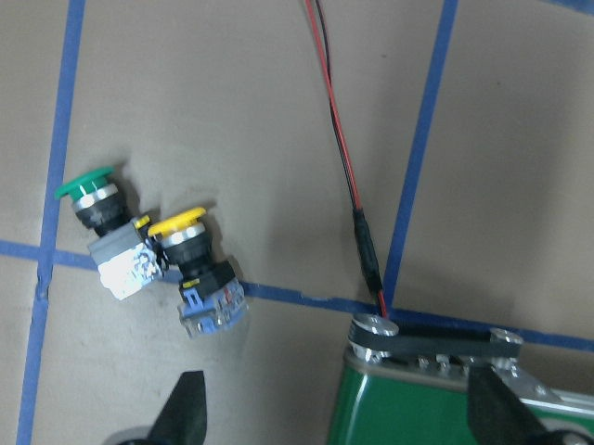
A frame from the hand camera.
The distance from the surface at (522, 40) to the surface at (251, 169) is 0.209 m.
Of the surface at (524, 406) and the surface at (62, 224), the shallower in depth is the surface at (524, 406).
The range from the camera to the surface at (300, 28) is 0.287 m.
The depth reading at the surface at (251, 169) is 0.297 m.
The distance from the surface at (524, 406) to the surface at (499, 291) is 0.223 m.
